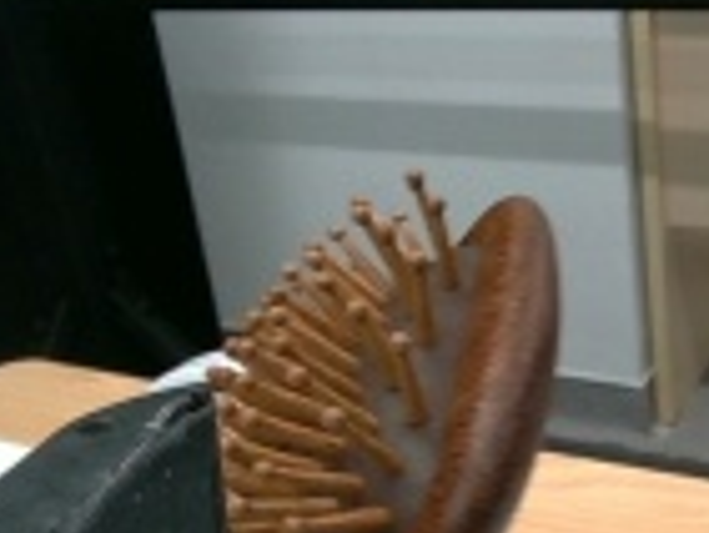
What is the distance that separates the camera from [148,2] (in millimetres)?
1354

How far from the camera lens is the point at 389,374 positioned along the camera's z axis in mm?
160

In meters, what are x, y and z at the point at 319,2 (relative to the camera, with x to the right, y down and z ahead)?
(-0.029, -0.275, 1.210)

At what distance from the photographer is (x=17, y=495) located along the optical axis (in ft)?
0.267

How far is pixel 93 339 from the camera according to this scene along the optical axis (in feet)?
5.266

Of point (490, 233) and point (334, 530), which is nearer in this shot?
point (334, 530)

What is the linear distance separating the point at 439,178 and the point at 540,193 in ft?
0.510

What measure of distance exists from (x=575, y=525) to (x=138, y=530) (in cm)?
37.9

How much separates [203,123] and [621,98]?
68.2 cm

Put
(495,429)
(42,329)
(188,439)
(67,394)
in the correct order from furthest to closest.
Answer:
(42,329)
(67,394)
(495,429)
(188,439)

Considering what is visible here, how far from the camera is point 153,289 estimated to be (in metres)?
1.709

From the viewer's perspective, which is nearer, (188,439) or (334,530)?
(188,439)

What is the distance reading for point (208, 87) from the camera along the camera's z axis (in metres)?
1.739

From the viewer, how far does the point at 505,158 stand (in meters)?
1.497

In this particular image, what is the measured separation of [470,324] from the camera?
0.161 m

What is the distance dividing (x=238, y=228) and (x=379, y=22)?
0.456m

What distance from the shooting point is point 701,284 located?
5.244 feet

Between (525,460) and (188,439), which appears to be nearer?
(188,439)

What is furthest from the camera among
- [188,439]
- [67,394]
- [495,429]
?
[67,394]

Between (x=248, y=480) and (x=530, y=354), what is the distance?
4.5 cm

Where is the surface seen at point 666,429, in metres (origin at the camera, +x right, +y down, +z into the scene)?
(0.456, 0.238, 1.545)

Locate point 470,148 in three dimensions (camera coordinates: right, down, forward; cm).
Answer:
(16.4, -16.2, 152.4)

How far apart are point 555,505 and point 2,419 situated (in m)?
0.305
